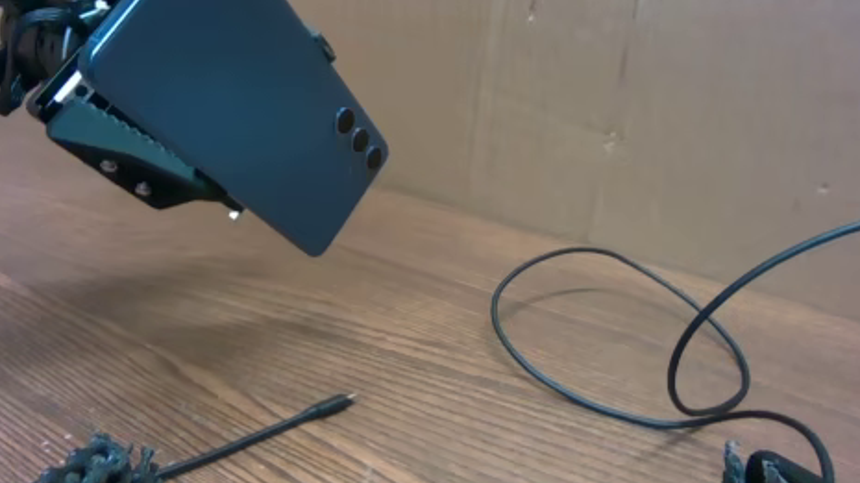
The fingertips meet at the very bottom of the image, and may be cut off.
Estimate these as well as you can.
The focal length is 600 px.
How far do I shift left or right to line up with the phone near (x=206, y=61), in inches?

left: 3.7 inches

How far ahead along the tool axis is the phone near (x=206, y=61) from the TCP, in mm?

164 millimetres

